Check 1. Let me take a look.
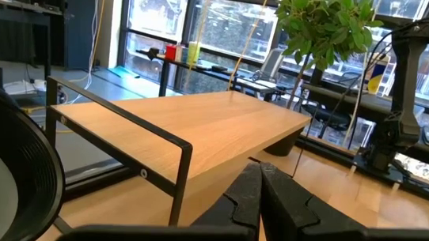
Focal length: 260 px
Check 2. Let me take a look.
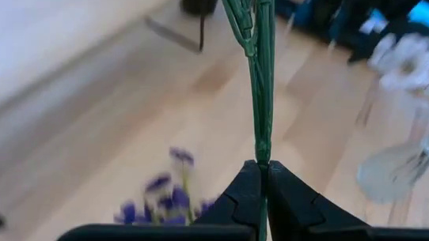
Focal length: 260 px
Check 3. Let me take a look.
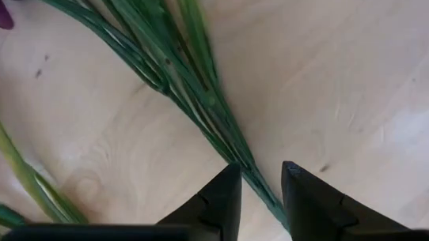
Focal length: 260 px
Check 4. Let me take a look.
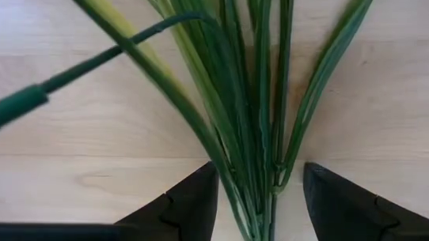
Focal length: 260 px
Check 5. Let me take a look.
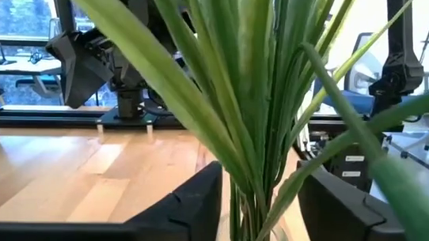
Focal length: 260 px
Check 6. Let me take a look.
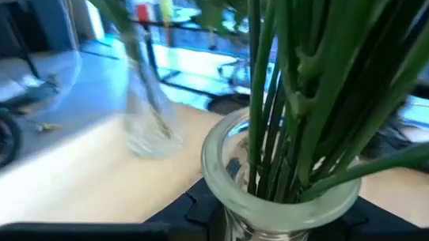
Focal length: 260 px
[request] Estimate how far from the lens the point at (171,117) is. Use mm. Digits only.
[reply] 341
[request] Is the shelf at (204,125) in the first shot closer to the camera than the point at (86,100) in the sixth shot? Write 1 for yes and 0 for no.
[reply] 1
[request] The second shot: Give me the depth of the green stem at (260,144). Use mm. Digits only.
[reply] 100
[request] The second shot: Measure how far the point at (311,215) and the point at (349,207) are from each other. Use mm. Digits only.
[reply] 368
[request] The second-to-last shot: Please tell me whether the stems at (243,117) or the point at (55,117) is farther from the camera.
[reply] point at (55,117)
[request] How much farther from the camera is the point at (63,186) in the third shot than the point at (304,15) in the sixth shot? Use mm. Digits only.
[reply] 80
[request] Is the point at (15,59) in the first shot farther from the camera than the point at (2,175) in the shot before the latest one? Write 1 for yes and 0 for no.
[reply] 1
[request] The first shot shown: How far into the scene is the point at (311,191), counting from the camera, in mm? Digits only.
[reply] 543
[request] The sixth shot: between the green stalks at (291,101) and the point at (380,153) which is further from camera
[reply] point at (380,153)
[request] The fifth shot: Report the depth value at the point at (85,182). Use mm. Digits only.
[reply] 392
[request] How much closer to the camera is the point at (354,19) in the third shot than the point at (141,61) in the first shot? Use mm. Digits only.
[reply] 4434
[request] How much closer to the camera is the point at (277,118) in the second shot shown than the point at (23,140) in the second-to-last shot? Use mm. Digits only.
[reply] 90
